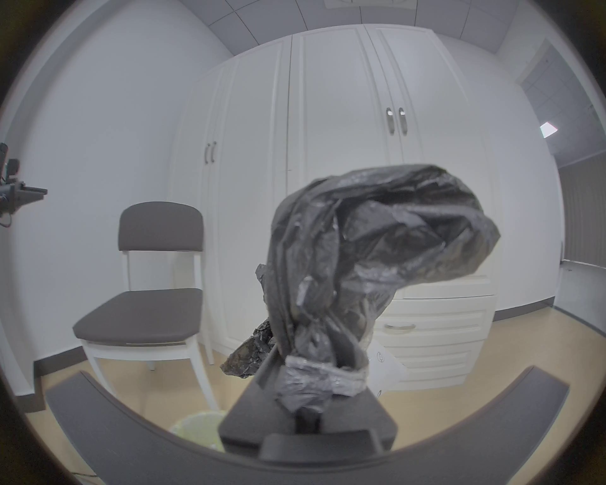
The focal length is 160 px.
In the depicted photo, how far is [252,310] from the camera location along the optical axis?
2.110 ft

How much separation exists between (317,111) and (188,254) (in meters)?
0.88

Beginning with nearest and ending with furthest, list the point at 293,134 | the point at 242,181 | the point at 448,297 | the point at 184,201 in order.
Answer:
the point at 448,297 → the point at 293,134 → the point at 242,181 → the point at 184,201

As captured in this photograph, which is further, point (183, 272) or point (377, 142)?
point (183, 272)

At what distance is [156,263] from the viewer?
897 millimetres

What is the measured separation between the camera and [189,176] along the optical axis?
71.8 centimetres

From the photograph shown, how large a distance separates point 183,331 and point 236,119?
842 millimetres

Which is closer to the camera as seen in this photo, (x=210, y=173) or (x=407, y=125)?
(x=407, y=125)

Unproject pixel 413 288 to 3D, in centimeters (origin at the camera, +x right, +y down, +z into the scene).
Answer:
(35.6, 14.5, 45.5)

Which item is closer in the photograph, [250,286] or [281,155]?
[281,155]

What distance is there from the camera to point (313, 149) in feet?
1.73

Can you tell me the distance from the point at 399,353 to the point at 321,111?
0.94 metres

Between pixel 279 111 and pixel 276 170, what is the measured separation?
0.27 m

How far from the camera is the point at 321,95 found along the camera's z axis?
1.637 ft

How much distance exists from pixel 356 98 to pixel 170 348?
38.19 inches

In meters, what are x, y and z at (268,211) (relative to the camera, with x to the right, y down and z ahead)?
(-0.129, -0.116, 0.591)

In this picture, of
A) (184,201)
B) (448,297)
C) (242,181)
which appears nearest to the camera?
(448,297)

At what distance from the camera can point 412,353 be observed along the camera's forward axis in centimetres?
45.7

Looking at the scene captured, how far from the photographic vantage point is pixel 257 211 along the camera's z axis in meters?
0.60

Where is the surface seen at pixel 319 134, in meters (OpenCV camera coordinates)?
(0.057, -0.383, 0.516)

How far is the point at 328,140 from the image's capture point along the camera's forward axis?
0.51 m

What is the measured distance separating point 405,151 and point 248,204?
591 mm

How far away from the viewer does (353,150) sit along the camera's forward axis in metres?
0.49
